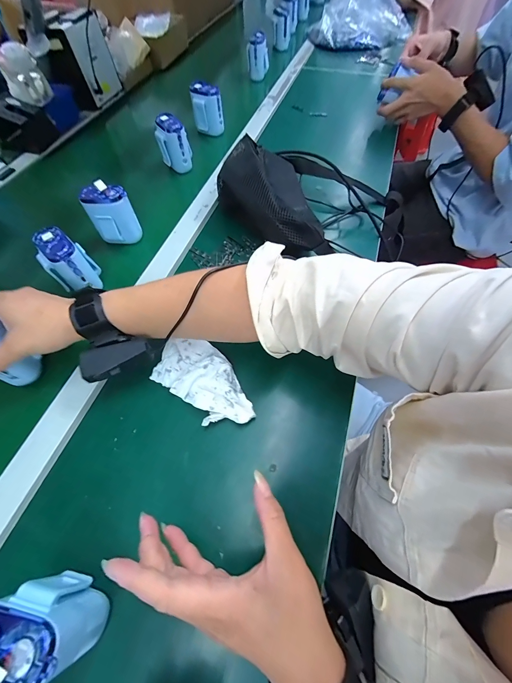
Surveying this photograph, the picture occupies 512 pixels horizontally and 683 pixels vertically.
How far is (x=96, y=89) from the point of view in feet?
2.280

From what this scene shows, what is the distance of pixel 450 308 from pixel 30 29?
939mm

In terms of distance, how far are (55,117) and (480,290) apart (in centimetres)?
88.7

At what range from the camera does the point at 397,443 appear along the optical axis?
259 millimetres

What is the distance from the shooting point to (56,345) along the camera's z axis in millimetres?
298

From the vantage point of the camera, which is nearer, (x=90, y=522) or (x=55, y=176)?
(x=90, y=522)

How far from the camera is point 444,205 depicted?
0.718 metres

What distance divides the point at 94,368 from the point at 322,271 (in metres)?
0.249

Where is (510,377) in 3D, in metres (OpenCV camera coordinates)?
(0.149, 0.021, 0.164)

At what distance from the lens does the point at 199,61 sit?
1076 mm

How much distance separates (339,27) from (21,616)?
143.4 centimetres

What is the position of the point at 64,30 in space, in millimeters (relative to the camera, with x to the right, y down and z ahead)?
(-409, -665, 601)

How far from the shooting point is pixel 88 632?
21.4 centimetres

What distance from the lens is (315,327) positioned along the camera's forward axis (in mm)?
252

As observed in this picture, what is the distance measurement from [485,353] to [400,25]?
1.294m

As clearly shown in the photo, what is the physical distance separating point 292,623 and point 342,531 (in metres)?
0.156

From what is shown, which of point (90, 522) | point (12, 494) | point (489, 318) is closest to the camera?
point (489, 318)

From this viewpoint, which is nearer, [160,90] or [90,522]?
[90,522]

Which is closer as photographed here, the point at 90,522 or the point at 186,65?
the point at 90,522

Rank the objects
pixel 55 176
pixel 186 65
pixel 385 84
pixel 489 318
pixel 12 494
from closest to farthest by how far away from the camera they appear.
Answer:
1. pixel 489 318
2. pixel 12 494
3. pixel 385 84
4. pixel 55 176
5. pixel 186 65

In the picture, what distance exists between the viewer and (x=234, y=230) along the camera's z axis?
487 millimetres

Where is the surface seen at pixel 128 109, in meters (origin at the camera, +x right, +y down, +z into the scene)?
(-0.367, -0.669, 0.809)

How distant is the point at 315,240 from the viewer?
0.402 metres
